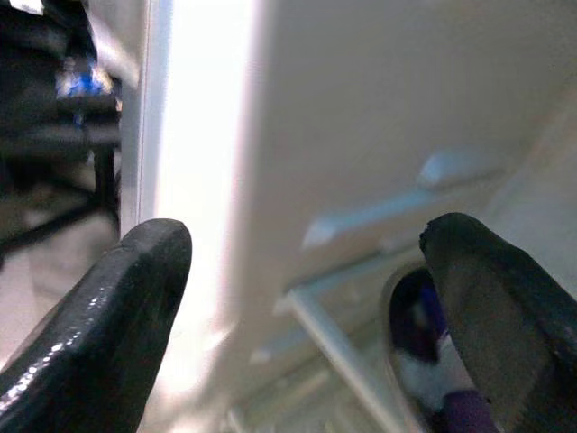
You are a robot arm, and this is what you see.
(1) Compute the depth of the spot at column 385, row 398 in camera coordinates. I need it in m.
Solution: 0.169 m.
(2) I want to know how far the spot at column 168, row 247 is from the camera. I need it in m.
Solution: 0.081 m.
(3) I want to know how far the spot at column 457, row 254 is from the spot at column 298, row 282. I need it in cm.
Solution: 15.1 cm.
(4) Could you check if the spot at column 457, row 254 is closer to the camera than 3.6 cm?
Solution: No.
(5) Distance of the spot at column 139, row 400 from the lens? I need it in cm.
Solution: 6.9 cm.
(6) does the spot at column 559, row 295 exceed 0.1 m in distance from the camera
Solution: No.
